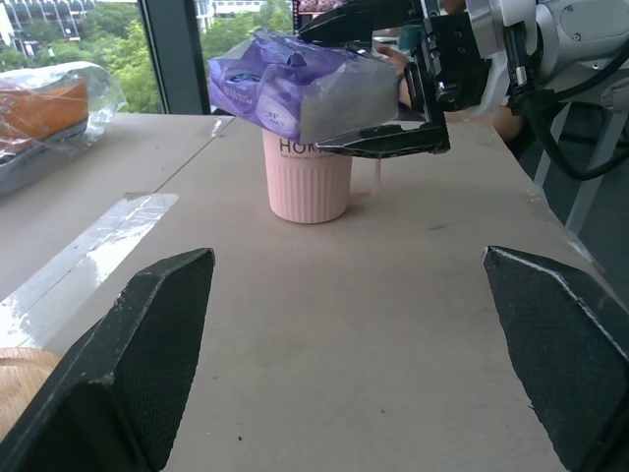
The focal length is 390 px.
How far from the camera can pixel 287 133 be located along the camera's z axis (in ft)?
0.832

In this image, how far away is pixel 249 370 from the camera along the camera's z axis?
23.1 cm

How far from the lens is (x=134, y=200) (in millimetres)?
421

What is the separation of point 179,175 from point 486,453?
423mm

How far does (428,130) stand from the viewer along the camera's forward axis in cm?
24.9

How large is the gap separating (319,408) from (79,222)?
12.24 inches

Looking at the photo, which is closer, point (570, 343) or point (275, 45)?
point (570, 343)

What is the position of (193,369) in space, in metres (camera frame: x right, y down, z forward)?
(-0.027, 0.029, 0.085)

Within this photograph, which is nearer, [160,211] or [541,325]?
[541,325]

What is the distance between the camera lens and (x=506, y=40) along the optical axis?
223 mm

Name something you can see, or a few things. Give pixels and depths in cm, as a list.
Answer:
- purple bag (295,83): 23.6 cm
- mug (306,178): 33.6 cm

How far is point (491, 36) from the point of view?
0.225 metres

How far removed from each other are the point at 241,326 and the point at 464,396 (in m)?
0.144

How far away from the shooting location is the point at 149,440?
6.5 cm

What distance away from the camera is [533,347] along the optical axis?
0.262 feet

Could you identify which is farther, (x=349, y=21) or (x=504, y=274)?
(x=349, y=21)

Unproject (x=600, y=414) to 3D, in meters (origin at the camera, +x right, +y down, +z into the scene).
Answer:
(0.046, 0.028, 0.061)

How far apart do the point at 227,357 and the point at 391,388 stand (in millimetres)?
100
